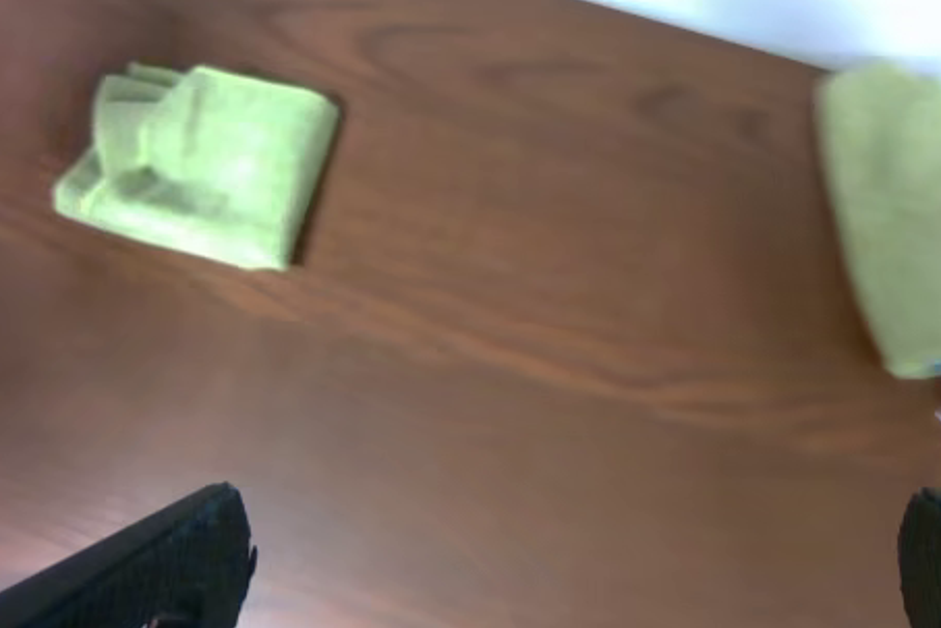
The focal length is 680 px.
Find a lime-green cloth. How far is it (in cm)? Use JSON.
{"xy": [193, 175], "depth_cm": 48.6}
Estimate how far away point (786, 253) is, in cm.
55.7
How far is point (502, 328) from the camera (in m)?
0.506
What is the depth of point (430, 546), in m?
0.455
